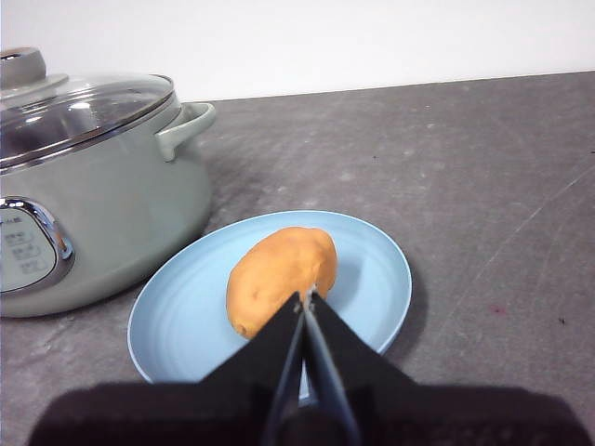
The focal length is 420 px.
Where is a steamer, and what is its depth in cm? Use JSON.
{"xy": [103, 214], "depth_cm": 31.1}
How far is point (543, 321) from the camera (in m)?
0.266
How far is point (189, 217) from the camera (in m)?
0.378
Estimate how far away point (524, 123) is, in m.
0.519
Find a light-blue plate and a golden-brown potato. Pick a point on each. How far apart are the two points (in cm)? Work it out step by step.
Light-blue plate: pixel (372, 269), depth ≈ 32.4 cm
Golden-brown potato: pixel (280, 280), depth ≈ 26.3 cm
Gap in the image plane ≈ 6.8 cm
Depth gap = 32.4 - 26.3 = 6.1 cm
Total distance = sqrt(gap in the image plane^2 + depth gap^2) = sqrt(6.8^2 + 6.1^2) = 9.1 cm
